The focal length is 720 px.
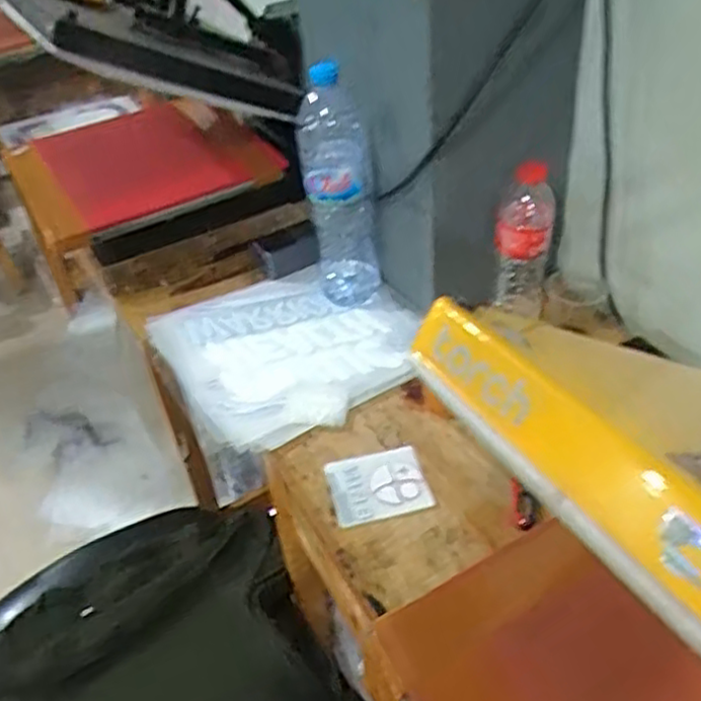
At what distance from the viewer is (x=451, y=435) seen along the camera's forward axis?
2.780 feet

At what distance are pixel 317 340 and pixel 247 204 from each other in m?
0.306

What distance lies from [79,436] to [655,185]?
1.689m

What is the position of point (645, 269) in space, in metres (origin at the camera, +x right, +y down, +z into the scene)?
(0.373, -0.102, 0.912)

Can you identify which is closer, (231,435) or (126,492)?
(231,435)

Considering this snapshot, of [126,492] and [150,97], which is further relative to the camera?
[126,492]

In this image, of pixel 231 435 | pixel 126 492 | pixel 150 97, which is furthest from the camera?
pixel 126 492

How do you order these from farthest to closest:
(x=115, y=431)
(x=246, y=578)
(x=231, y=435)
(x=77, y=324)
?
(x=77, y=324) → (x=115, y=431) → (x=246, y=578) → (x=231, y=435)

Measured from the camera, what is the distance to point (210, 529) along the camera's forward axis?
1.104 m

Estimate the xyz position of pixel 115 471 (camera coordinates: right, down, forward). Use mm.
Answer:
(-569, 294, 1754)

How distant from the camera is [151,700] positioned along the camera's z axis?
0.955m

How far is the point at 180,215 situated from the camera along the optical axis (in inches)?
43.94

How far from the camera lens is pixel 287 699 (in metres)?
0.981

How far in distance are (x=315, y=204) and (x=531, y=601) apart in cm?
56.5

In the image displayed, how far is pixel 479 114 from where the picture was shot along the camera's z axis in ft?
2.673

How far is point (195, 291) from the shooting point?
108.5cm

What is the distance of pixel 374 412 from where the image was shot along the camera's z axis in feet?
2.829

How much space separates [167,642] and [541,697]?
680mm

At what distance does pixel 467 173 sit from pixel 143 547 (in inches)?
28.56

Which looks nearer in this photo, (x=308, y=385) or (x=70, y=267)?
(x=308, y=385)

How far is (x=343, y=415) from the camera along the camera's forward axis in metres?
0.863

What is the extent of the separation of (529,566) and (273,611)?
0.604 metres

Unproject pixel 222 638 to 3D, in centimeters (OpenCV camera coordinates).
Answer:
(-17.7, 39.8, 99.9)
